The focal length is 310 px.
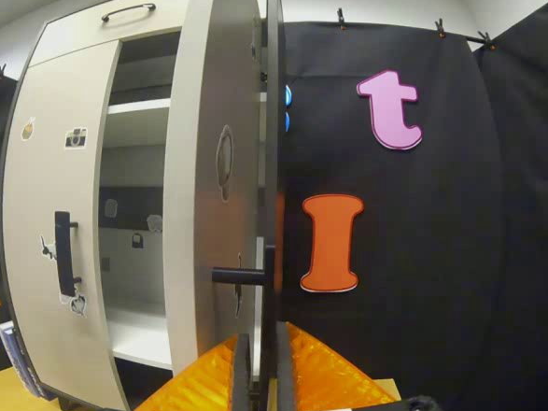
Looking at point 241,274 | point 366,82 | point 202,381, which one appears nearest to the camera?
point 202,381

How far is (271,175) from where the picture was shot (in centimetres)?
37.2

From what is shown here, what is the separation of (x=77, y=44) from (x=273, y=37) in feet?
1.28

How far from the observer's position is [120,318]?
565 millimetres

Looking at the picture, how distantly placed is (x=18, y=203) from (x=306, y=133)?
2.626 feet

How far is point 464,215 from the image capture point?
805 mm

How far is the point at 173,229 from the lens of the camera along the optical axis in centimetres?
12.7

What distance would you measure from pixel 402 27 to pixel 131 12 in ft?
3.19

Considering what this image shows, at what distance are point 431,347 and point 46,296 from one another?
1.08 meters

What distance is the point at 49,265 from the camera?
40.2 centimetres

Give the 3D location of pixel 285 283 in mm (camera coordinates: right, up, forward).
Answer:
(38, -282, 921)

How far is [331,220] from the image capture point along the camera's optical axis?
0.89 m

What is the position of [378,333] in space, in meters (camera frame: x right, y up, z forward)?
(0.347, -0.468, 0.852)

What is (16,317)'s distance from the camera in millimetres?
415

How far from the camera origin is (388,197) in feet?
2.82

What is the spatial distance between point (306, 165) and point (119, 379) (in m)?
0.80

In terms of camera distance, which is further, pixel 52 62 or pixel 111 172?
pixel 111 172

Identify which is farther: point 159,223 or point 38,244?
point 159,223

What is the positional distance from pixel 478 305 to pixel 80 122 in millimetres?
1181

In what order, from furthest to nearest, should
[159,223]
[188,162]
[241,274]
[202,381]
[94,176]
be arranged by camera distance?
1. [159,223]
2. [94,176]
3. [241,274]
4. [188,162]
5. [202,381]

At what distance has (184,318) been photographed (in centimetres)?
12.6

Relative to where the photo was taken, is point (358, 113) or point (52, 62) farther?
point (358, 113)

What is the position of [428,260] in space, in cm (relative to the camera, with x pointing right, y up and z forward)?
(48.4, -19.0, 82.6)
